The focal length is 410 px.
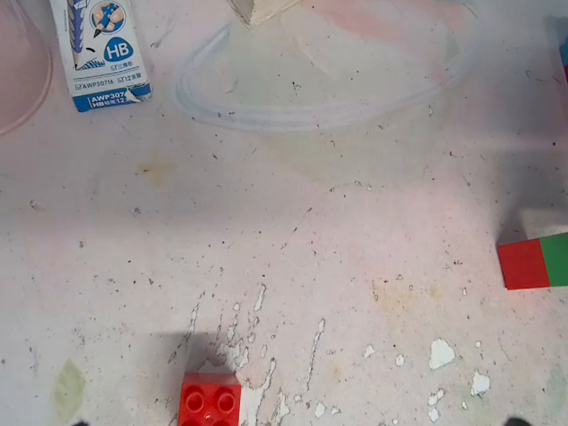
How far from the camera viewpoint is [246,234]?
28.0 cm

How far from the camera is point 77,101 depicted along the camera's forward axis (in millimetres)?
263

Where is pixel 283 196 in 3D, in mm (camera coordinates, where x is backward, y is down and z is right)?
(-290, -11, 0)

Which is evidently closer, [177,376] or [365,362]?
[177,376]

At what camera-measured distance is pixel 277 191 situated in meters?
0.29

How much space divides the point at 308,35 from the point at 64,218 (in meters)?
0.21

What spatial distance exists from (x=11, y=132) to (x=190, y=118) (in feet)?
0.36

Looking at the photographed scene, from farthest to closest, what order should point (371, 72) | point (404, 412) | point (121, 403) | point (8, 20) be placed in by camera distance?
point (371, 72) → point (404, 412) → point (121, 403) → point (8, 20)

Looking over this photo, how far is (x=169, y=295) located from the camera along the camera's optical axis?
26.4 cm

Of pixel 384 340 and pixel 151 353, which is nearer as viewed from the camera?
pixel 151 353

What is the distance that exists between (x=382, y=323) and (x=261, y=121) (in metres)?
0.16

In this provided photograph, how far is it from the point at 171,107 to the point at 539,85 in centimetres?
31.6

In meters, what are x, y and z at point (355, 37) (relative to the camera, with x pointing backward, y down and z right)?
(-0.324, -0.132, 0.058)

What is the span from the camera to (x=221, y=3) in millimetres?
305

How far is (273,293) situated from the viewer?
27.7cm

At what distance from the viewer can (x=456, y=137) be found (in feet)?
1.07

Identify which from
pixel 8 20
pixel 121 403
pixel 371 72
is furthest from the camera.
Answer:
pixel 371 72

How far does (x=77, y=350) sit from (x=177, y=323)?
0.06m

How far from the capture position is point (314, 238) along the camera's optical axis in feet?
0.95

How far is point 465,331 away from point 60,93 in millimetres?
320

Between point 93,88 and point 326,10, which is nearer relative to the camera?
point 93,88

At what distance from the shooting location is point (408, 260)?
29.9cm

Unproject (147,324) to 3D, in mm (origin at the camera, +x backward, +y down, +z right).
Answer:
(-259, 64, -83)
